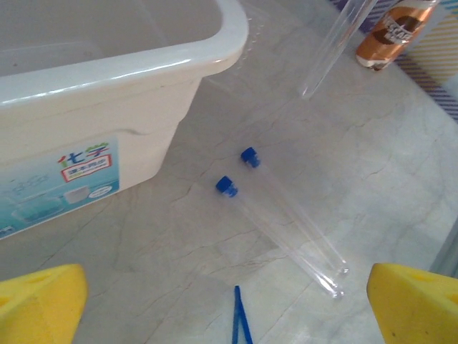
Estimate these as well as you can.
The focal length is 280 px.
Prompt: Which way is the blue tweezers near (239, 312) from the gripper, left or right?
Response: right

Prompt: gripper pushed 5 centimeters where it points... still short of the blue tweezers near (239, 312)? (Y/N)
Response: Y

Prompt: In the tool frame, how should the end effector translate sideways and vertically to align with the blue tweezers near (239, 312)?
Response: right: 1.2 centimeters, then down: 13.9 centimeters

